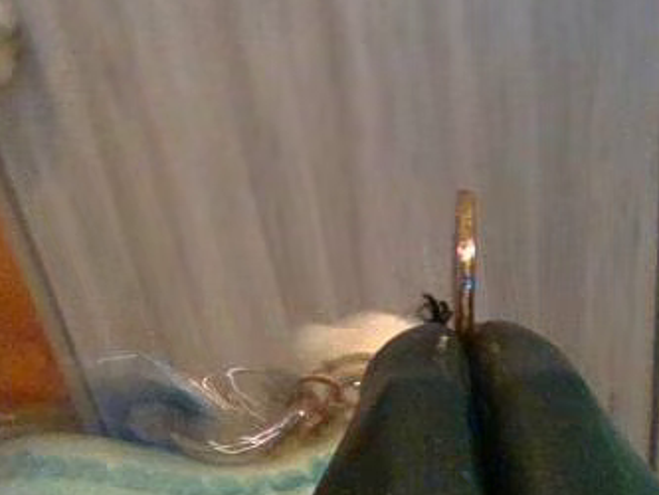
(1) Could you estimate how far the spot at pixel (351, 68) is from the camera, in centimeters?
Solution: 58.5cm
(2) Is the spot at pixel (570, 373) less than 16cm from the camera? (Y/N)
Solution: Y
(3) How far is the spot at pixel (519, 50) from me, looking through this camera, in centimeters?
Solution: 54.8cm
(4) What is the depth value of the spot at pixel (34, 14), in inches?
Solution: 24.8in
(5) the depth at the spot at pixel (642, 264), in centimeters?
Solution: 59.5cm
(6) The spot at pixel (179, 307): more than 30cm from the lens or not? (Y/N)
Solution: Y
